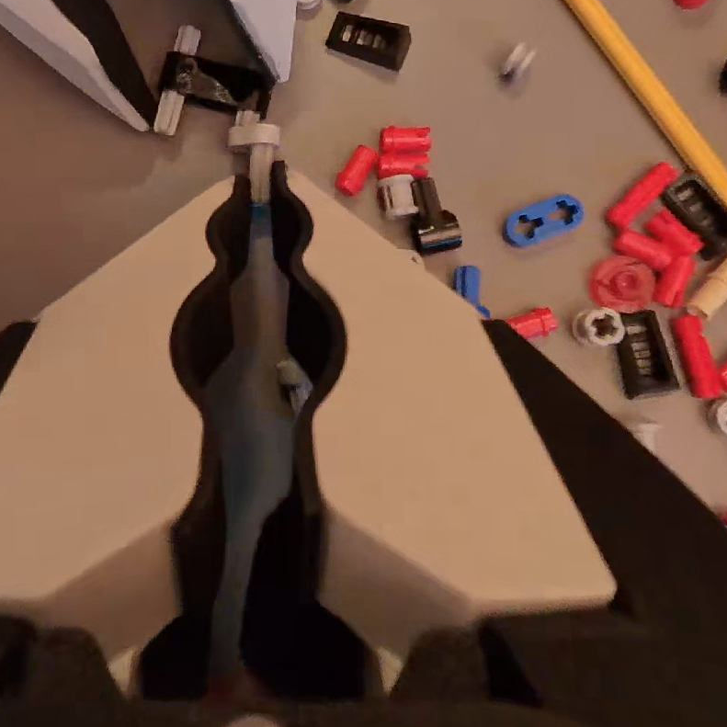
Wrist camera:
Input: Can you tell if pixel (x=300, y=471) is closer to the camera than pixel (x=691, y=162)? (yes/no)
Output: Yes.
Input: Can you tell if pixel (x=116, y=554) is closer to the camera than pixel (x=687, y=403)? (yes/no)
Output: Yes.
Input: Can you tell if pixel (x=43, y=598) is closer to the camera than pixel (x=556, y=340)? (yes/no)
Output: Yes.
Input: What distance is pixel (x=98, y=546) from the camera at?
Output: 68 mm.
